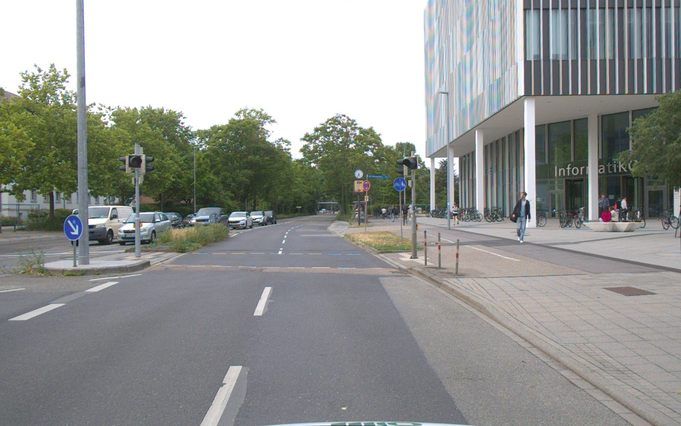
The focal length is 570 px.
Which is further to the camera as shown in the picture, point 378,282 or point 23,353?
point 378,282

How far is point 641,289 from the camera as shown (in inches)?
386

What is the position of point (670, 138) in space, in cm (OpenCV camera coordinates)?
(1219, -255, 2154)

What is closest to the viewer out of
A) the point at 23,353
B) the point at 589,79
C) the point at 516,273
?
the point at 23,353

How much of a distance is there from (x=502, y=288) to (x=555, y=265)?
4.15m

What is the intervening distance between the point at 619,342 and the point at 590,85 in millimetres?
33923

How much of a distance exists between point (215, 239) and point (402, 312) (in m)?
20.3

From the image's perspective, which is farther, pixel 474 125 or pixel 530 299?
pixel 474 125

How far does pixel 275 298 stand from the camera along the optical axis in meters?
10.4

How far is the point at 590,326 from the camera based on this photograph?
7352 mm

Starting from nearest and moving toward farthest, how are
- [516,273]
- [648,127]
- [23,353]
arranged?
[23,353] → [516,273] → [648,127]

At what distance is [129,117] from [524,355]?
59592 millimetres

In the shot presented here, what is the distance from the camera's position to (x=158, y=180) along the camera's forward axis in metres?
58.2

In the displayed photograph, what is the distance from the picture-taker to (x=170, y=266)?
1636 centimetres

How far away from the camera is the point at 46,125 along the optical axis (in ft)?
140

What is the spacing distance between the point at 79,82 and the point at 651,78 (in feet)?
115

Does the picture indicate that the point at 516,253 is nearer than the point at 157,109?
Yes

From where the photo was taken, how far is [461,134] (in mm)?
56056

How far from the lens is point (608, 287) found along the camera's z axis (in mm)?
10064

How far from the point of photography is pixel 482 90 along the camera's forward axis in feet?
154

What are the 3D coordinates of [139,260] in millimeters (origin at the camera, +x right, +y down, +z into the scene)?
(-6425, 1506, 17772)

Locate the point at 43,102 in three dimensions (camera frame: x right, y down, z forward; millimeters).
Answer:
(-24100, -8133, 45665)

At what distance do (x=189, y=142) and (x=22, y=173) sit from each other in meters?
34.2
